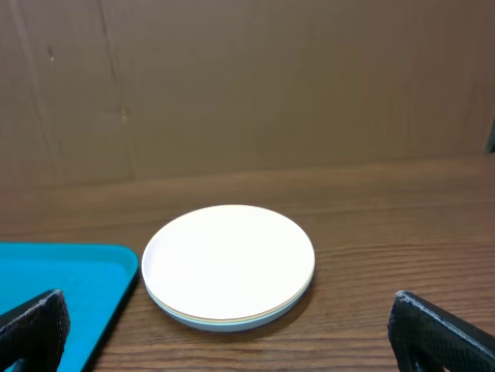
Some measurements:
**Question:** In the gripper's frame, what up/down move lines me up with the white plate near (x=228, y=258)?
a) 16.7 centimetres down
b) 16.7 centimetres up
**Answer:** a) 16.7 centimetres down

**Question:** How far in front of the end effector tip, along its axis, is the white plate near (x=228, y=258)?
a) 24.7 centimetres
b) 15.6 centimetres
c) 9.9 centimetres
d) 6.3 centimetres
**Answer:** a) 24.7 centimetres

